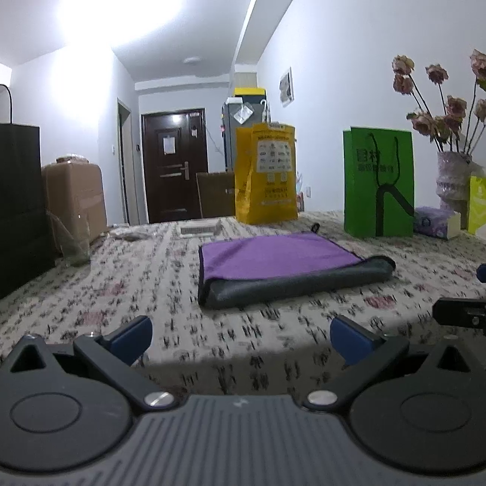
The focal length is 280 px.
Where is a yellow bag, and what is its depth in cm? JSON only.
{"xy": [265, 164], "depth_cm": 80.6}
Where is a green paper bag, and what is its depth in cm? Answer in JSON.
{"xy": [377, 156], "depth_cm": 59.4}
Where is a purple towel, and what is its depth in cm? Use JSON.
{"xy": [279, 255], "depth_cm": 52.9}
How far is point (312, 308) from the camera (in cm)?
32.9
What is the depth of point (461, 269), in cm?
39.3
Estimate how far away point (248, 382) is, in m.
0.25
